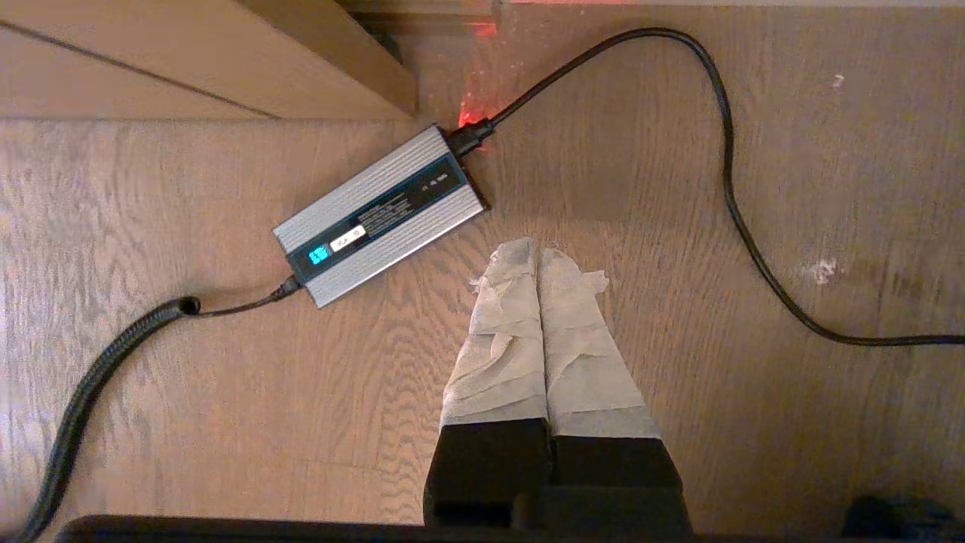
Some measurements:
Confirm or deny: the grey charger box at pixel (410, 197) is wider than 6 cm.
yes

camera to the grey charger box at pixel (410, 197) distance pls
Depth: 52 cm.

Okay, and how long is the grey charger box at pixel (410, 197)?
Around 22 cm, longest side.

